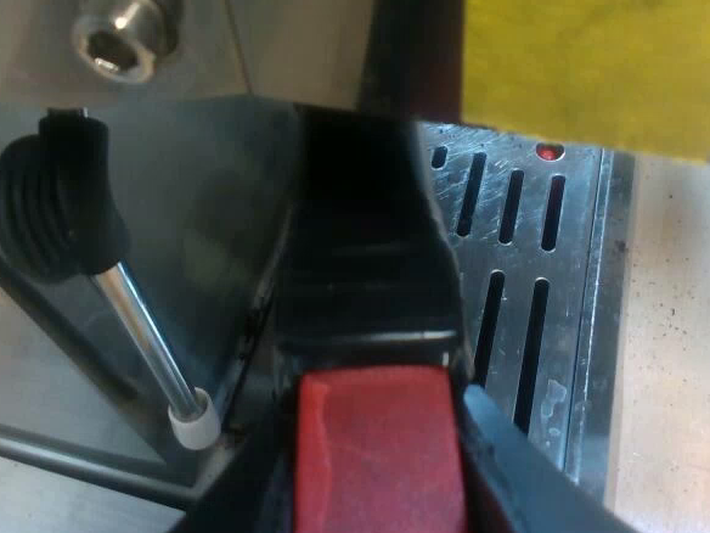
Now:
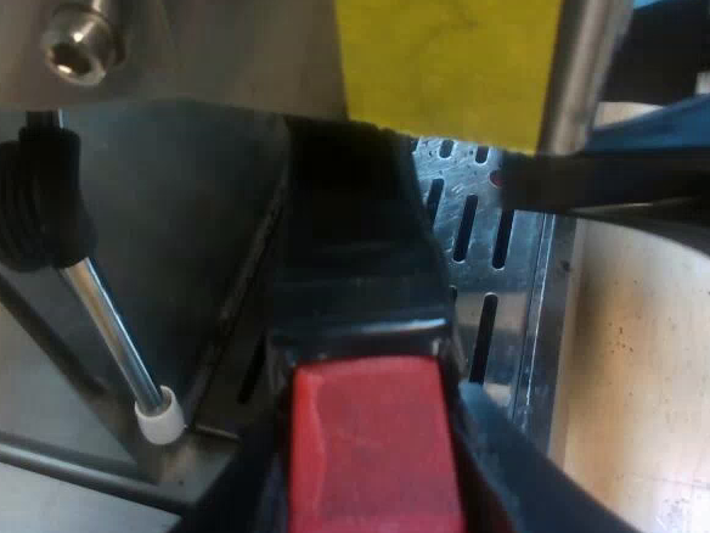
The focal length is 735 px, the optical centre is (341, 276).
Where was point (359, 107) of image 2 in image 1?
[477, 108]
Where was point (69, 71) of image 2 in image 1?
[111, 66]
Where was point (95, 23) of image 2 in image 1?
[141, 5]
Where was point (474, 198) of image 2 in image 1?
[520, 174]
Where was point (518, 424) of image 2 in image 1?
[576, 421]
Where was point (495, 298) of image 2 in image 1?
[546, 283]
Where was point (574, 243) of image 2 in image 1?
[629, 221]
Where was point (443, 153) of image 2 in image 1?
hidden
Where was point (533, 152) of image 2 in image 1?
[702, 163]
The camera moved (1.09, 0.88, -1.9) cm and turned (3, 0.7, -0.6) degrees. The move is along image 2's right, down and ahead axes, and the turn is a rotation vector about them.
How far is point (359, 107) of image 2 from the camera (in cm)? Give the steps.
Same point in image 1: (477, 108)
Lens distortion: small
Corrected for the turn = (477, 108) rotated by (-3, -0.7, 0.6) degrees = (468, 150)
Shift in x = 468 - 359 = 109 px
Pixels from centre = 468 - 341 = 127 px
Depth = (focal length · move right - pixels from centre · move ahead) / shift = (735 · 1.09 - 127 · (-1.9)) / 109 = (801.15 - (-241.3)) / 109 = 1042.45 / 109 = 9.6 cm
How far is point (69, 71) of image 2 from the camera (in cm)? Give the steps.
Same point in image 1: (111, 66)
Lens distortion: small
Corrected for the turn = (111, 66) rotated by (-3, -0.7, 0.6) degrees = (106, 104)
Shift in x = 106 - 69 = 37 px
Pixels from centre = 106 - 341 = -235 px
Depth = (focal length · move right - pixels from centre · move ahead) / shift = (735 · 1.09 - (-235) · (-1.9)) / 37 = (801.15 - 446.5) / 37 = 354.65 / 37 = 9.6 cm
